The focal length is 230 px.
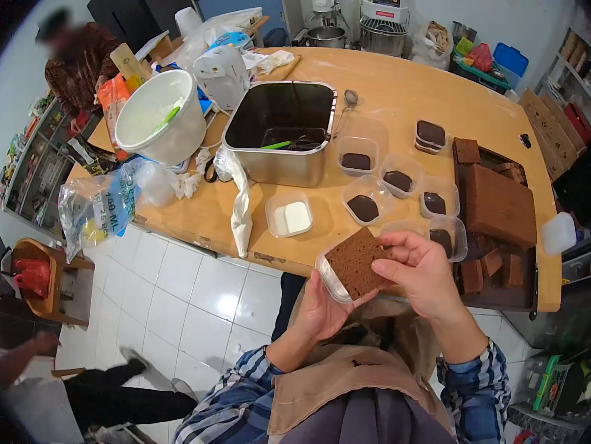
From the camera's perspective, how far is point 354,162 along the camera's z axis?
432 millimetres

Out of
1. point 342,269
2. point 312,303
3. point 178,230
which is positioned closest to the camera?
point 342,269

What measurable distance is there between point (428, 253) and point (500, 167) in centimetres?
34.8

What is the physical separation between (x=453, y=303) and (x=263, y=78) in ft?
2.206

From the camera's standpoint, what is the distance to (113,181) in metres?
0.294

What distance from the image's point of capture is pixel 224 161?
1.331 feet

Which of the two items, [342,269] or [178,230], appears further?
[178,230]

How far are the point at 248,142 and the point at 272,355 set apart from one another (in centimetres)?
42.0

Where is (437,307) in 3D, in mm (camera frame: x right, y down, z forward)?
(145, 89, 189)

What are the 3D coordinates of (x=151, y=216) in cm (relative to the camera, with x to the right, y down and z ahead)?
(-35.4, -1.5, 47.8)

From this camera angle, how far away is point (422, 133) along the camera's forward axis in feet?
1.292

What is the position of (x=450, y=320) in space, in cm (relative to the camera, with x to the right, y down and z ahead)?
(16.6, 10.7, 18.6)

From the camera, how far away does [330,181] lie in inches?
17.01

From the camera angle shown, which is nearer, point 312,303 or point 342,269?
point 342,269

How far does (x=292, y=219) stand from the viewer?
1.351 feet

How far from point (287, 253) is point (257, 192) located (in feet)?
0.448

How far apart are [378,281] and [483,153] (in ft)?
1.447

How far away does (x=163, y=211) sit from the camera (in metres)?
0.477

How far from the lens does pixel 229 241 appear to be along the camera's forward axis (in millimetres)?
420

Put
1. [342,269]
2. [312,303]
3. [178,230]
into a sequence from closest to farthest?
[342,269] < [312,303] < [178,230]

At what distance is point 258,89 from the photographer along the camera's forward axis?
460 mm

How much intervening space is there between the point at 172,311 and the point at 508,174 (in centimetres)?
152.9
